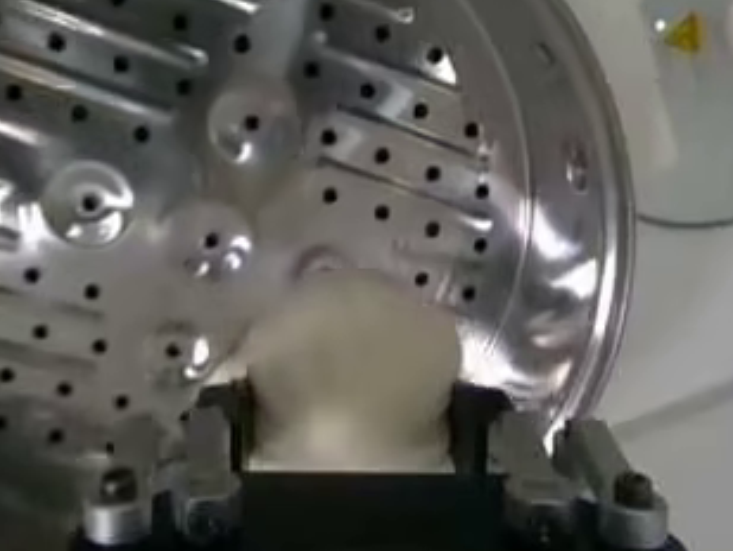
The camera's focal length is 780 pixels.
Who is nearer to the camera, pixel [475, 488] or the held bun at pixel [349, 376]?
Pixel [475, 488]

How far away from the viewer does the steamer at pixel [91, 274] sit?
31.4 centimeters

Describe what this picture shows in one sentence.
A robot gripper holds a pale, rounded, bun-like item over a shiny round metal tray full of small holes, which sits on a white surface.

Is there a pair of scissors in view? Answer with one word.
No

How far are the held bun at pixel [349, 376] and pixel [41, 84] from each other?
16.4 centimeters

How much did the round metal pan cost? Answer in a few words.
Can't tell from the photo.

